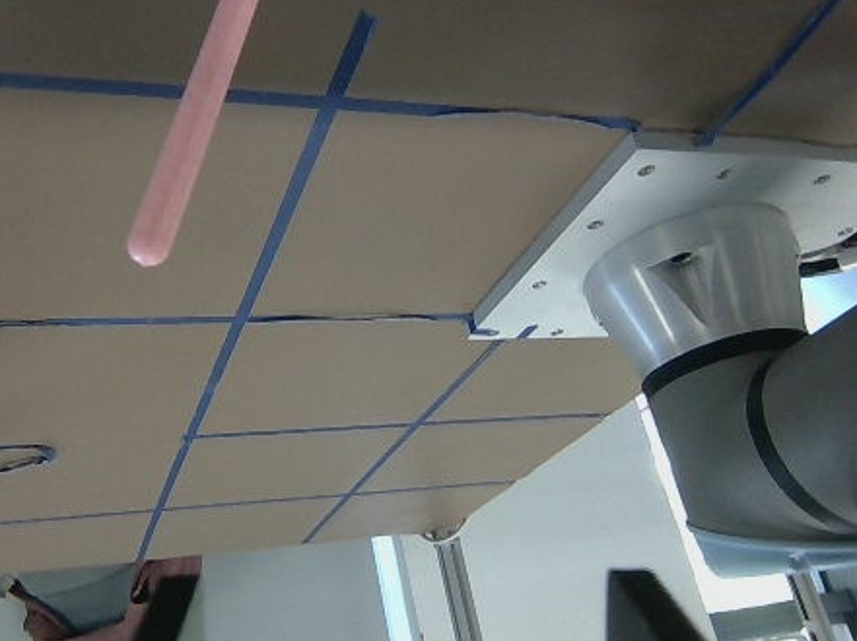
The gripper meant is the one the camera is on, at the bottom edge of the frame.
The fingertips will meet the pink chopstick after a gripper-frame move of 49 mm to the left, 85 mm up and 62 mm forward.
